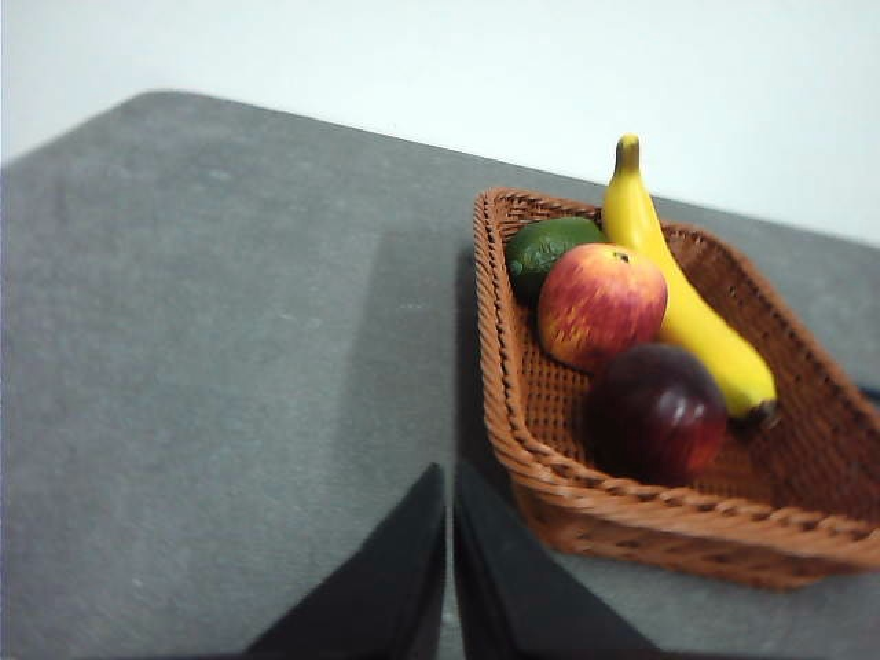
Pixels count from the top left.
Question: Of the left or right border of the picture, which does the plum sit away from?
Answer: Left

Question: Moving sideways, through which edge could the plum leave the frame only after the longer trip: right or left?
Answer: Left

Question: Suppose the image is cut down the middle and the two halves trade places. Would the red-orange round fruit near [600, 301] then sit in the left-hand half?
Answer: Yes

